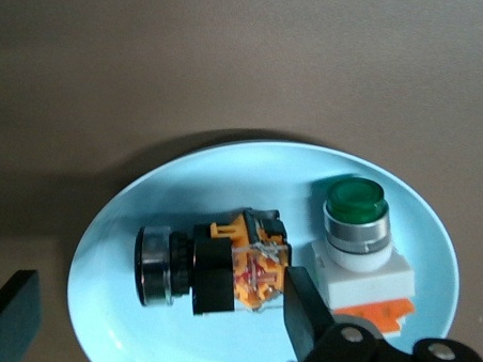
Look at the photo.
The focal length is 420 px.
* **the smooth round pale blue plate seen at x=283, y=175 L/R of the gripper:** right
* **fingertips to the smooth round pale blue plate along approach axis:** 22 mm
